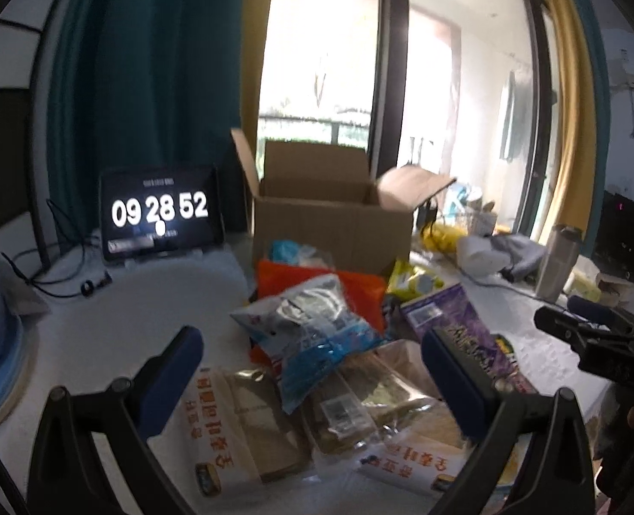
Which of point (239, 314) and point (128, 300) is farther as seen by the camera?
point (128, 300)

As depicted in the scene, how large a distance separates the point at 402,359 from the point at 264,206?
0.902 feet

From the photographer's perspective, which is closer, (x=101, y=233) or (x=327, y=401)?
(x=327, y=401)

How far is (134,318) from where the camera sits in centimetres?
28.1

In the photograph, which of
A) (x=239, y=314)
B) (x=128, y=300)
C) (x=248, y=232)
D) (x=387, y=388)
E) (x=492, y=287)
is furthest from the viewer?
(x=248, y=232)

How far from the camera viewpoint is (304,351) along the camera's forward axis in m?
0.187

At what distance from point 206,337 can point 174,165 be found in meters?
0.353

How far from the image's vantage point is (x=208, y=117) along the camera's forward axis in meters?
0.431

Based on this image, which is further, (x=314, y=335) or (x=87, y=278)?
(x=87, y=278)

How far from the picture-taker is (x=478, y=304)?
1.323 feet

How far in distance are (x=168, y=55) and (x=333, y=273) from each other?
0.511 metres

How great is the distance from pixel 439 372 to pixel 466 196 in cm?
64.7

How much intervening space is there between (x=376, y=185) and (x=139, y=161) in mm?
533

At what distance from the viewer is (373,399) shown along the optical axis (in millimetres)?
175

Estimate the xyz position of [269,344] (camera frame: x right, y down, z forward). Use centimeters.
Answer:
(-4.1, 7.6, 21.7)

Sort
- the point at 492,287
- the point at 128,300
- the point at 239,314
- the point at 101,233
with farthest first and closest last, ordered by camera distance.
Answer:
the point at 492,287 > the point at 101,233 > the point at 128,300 > the point at 239,314

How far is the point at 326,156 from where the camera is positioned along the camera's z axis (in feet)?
2.047

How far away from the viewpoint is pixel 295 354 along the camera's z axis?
0.189m

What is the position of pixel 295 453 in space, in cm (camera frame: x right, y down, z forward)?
(-1.5, 14.6, 15.6)

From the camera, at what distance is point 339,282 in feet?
0.908

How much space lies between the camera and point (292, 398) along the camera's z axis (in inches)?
7.01

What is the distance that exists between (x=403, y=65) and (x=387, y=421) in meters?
0.769

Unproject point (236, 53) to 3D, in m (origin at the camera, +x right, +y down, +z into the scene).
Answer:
(-0.149, -0.383, 0.366)
